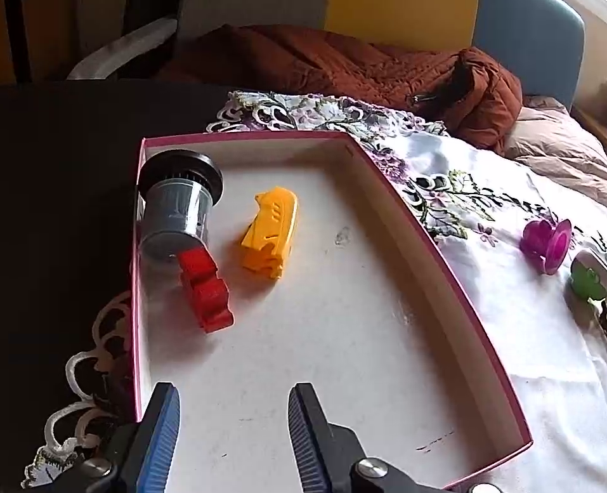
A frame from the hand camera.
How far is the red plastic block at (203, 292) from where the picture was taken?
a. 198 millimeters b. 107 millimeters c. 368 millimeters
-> a
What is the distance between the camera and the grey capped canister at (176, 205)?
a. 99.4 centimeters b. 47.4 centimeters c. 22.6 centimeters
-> c
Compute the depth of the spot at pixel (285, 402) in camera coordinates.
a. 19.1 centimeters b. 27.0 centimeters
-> a
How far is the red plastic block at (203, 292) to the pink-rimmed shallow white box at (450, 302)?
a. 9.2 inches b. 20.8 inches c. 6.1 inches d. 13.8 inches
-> c
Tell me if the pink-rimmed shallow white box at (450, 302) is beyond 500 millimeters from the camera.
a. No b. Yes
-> a
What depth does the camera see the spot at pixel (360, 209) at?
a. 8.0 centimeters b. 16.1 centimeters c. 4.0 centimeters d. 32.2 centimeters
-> d
